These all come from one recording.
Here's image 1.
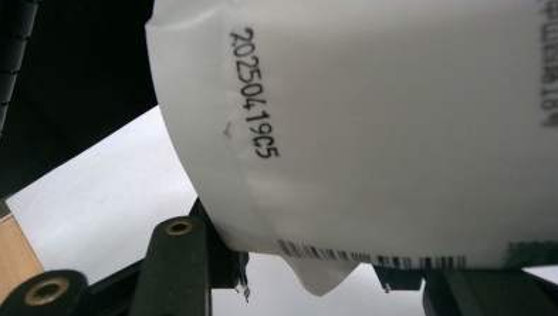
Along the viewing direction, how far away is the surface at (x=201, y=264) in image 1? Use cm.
approximately 6.2 centimetres

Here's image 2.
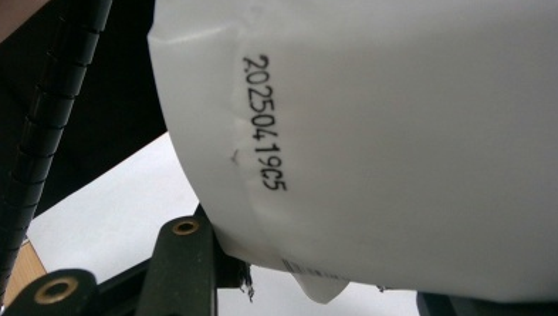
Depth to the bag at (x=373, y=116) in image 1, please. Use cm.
approximately 5.3 centimetres

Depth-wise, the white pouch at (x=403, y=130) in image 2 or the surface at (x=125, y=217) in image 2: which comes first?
the white pouch at (x=403, y=130) in image 2

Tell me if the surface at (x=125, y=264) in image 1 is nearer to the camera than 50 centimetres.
yep

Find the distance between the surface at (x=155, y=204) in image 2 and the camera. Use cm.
approximately 31.5 centimetres

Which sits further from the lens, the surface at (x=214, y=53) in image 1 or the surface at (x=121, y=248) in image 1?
the surface at (x=121, y=248) in image 1

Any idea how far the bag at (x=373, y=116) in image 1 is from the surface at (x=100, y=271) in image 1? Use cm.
approximately 24.8 centimetres

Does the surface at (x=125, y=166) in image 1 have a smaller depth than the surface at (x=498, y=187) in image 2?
nope

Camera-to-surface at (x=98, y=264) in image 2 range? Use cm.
approximately 26.7 centimetres

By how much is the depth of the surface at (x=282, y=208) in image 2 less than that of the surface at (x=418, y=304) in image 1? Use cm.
9.2 centimetres

